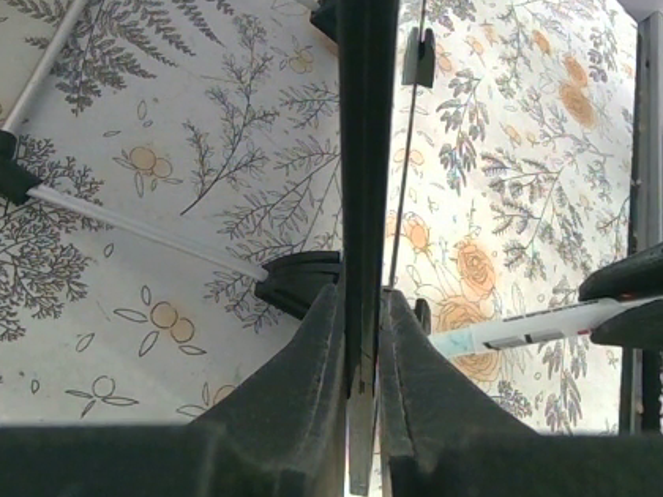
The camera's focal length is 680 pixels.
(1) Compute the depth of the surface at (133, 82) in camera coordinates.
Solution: The surface at (133, 82) sits about 26.6 cm away.
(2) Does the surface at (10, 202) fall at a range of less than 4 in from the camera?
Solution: No.
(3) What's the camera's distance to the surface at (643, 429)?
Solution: 36.3 cm or so.
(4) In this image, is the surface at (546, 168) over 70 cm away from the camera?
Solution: No.
